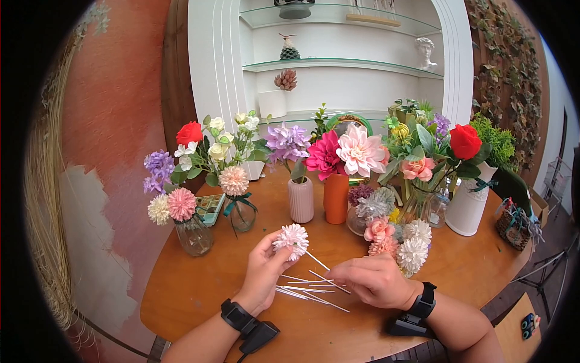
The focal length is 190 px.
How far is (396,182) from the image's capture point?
597 mm

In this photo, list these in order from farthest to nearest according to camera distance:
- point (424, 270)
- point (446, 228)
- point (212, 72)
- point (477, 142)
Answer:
point (212, 72)
point (446, 228)
point (424, 270)
point (477, 142)

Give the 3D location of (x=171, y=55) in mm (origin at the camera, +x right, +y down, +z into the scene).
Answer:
(-644, -652, 545)

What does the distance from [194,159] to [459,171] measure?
50.3cm

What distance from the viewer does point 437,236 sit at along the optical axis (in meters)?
0.390

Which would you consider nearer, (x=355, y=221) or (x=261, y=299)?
(x=261, y=299)

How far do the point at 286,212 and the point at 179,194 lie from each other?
301 mm

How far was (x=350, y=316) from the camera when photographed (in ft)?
0.867

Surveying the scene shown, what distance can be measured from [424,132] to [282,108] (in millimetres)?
507

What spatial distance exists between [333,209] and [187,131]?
0.384 metres

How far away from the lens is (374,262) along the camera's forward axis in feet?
0.712

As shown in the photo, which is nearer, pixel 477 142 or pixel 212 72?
pixel 477 142

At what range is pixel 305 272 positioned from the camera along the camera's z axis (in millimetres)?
353

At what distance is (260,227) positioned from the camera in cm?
47.8

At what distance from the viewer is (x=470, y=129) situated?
0.190 m

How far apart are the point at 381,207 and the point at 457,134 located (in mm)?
210

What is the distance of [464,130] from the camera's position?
0.628 feet

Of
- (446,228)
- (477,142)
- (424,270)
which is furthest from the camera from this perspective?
(446,228)

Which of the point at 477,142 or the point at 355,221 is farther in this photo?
the point at 355,221

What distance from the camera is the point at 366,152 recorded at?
1.049ft

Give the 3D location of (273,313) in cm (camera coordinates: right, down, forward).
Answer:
(-5.3, 22.4, 27.8)

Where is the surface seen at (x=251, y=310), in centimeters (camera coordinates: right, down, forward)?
(-8.0, 18.5, 23.2)

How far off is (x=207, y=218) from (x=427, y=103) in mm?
773
